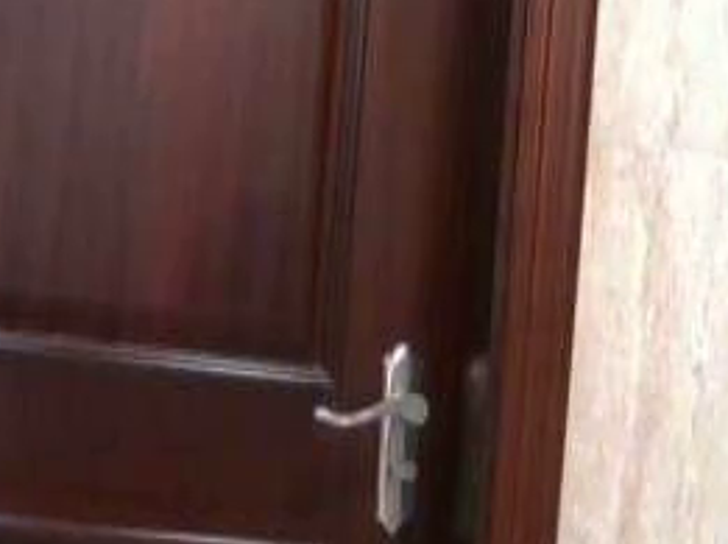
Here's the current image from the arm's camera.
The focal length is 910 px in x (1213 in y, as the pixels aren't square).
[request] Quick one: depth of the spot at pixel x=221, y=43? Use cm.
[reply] Looks like 91.9 centimetres.
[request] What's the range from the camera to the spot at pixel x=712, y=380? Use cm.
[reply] 95.2 centimetres from the camera.
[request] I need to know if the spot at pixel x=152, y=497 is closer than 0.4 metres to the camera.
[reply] no
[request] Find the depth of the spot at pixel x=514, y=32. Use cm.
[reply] Looks like 91.8 centimetres.
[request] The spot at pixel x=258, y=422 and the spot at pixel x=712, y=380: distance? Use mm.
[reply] It's about 441 millimetres.
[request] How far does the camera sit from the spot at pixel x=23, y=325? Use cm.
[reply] Roughly 84.0 centimetres from the viewpoint.
